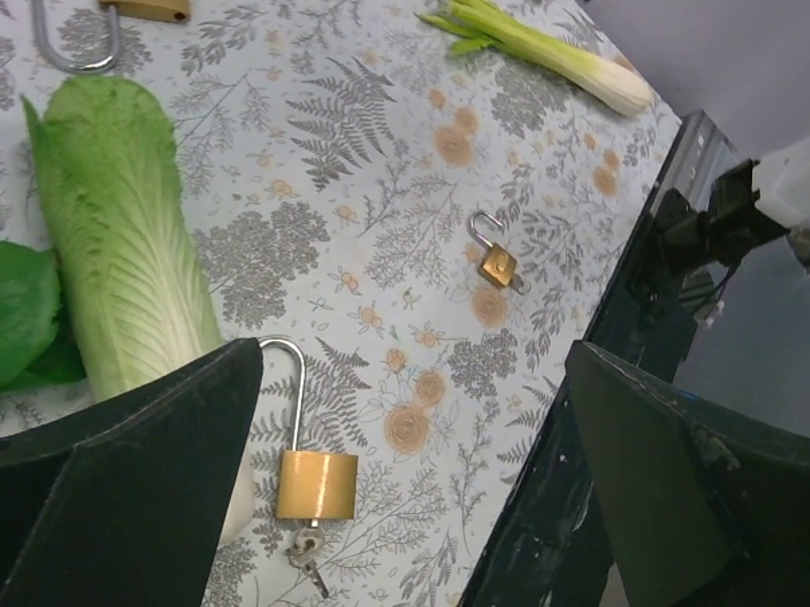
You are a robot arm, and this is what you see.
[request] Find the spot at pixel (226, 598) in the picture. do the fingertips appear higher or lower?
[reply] In the picture, the fingertips appear higher than the spot at pixel (226, 598).
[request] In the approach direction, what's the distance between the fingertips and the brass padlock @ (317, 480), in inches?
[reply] About 2.1 inches, forward only.
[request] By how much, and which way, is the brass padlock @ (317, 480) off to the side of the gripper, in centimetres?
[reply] Maybe 7.1 centimetres to the left.
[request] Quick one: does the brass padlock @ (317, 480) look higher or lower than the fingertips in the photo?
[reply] The brass padlock @ (317, 480) is lower in the photo.
